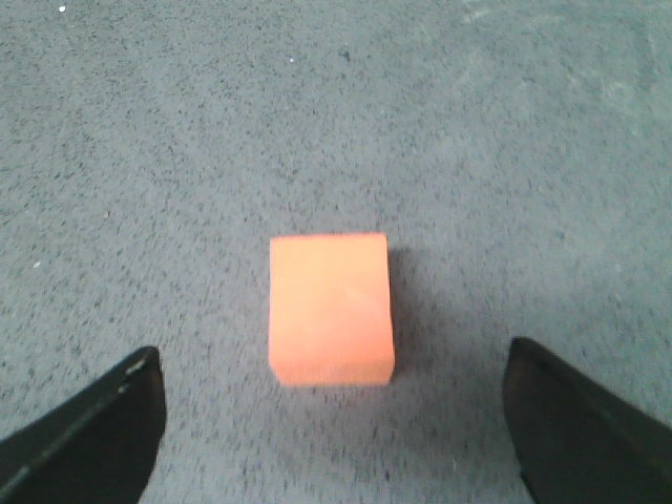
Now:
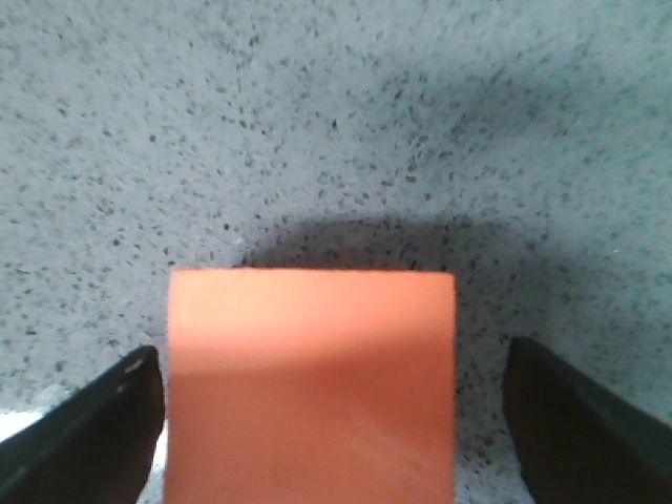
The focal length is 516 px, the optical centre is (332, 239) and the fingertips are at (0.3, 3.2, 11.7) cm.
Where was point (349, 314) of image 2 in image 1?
[342, 253]
